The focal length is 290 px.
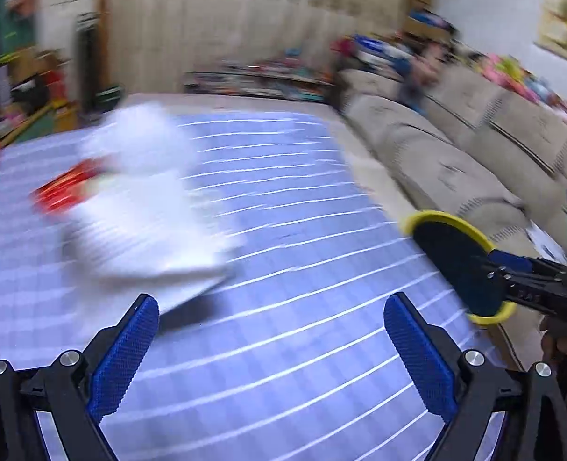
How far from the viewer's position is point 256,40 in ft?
7.404

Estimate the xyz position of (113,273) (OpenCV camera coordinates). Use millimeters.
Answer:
(-104, 27, 153)

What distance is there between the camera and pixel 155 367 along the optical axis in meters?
0.162

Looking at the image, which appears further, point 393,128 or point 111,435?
point 393,128

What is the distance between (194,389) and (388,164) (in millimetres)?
1604

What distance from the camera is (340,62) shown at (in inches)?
87.34

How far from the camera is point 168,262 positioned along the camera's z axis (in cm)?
16.5

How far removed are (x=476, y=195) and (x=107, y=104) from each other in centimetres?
264.1

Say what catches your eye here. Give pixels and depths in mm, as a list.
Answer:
- red wrapper (60, 190): 237 mm
- beige sofa (434, 146): 1308 mm
- blue checked tablecloth (271, 379): 174 mm

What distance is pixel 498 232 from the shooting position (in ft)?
2.873

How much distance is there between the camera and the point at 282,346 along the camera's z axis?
193mm

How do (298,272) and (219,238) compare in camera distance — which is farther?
(298,272)

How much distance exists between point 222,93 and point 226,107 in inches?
14.28

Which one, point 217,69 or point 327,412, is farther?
point 217,69

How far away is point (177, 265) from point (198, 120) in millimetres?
278

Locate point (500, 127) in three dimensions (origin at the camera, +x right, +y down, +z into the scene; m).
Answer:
(1.336, -0.603, 1.300)

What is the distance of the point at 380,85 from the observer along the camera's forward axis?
1.888 m

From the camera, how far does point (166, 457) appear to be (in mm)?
120
